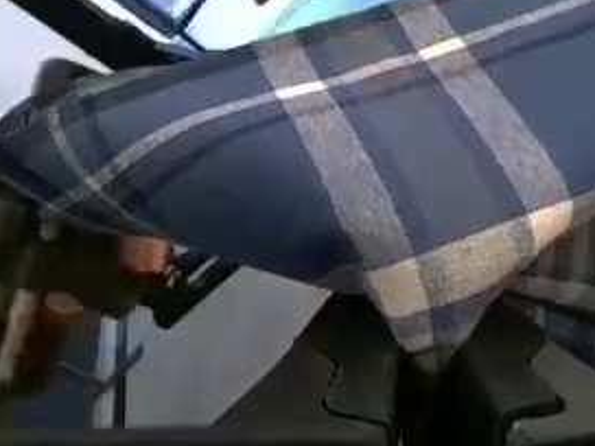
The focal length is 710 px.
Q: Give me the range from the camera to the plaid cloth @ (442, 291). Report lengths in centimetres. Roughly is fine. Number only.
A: 8
